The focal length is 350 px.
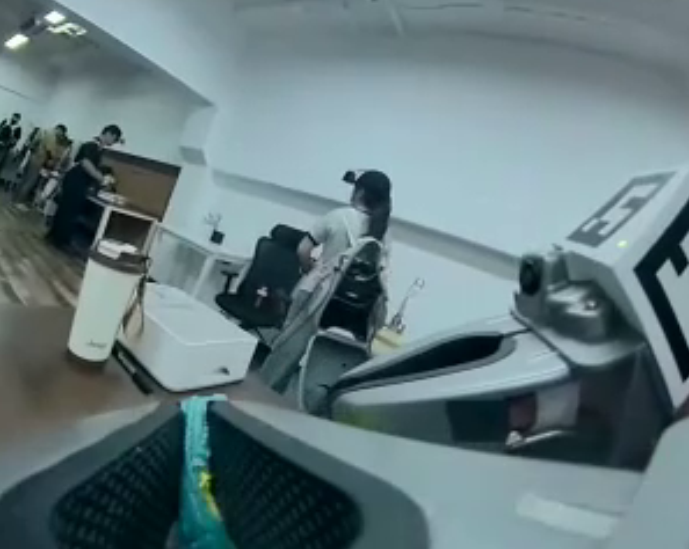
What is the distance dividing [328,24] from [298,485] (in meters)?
3.757

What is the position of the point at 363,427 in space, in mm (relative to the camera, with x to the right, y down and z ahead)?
(11, 67, 157)

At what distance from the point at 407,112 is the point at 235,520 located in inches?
120.56

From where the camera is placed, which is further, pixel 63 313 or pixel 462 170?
pixel 462 170

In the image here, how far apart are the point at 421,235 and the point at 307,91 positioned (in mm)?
1657

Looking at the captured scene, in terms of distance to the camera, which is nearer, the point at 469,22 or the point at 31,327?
the point at 31,327

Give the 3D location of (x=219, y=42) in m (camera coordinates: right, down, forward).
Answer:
(-1.101, -2.377, 2.949)

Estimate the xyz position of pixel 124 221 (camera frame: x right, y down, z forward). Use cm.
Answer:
(-259.6, -62.8, 357.4)

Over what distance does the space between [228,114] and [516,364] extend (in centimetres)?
378.7

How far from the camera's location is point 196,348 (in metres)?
0.496

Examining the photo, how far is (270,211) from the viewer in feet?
10.351

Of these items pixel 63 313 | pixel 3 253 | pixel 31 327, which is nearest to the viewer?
pixel 31 327

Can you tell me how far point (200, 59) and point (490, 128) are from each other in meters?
2.625

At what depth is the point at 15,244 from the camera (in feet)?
7.719

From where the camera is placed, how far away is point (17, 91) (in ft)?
10.599

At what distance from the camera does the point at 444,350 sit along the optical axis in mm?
202

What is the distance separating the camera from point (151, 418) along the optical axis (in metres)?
0.086

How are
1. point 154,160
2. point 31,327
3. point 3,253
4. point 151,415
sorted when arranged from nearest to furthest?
1. point 151,415
2. point 31,327
3. point 3,253
4. point 154,160

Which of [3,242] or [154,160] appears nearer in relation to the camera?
[3,242]

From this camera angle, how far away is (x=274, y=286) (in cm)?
286.6

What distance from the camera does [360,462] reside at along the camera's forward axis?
76 mm

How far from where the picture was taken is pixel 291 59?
3.119 meters

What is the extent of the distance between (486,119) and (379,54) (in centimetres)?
108.2
